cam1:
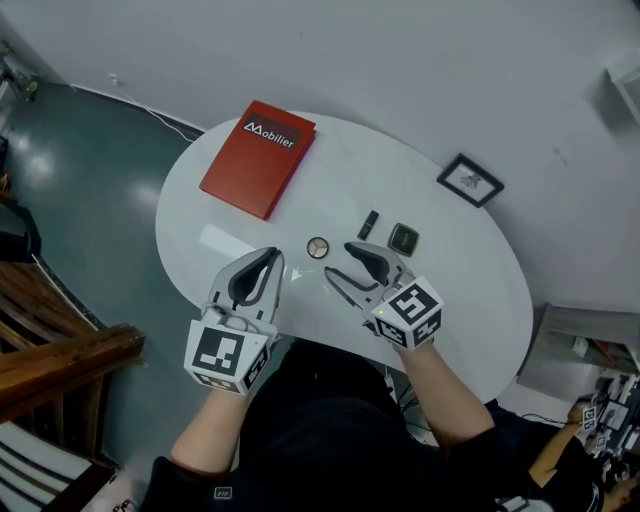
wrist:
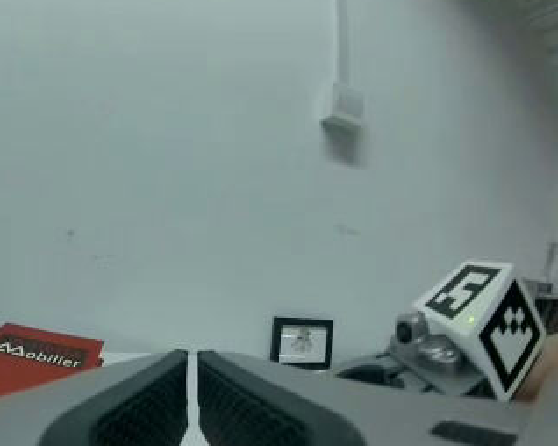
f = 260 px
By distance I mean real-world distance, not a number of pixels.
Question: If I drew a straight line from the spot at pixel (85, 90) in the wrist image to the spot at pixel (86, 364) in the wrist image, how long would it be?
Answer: About 494 mm apart.

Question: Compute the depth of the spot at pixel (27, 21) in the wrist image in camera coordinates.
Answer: It's roughly 311 mm from the lens.

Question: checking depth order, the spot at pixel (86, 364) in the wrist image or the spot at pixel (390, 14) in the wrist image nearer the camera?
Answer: The spot at pixel (86, 364) in the wrist image is closest.

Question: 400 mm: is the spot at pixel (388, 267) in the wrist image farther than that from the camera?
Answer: yes

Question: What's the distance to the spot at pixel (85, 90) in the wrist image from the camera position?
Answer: Around 386 mm.

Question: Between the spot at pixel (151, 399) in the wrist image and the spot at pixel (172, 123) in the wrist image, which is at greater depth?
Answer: The farther one is the spot at pixel (172, 123) in the wrist image.

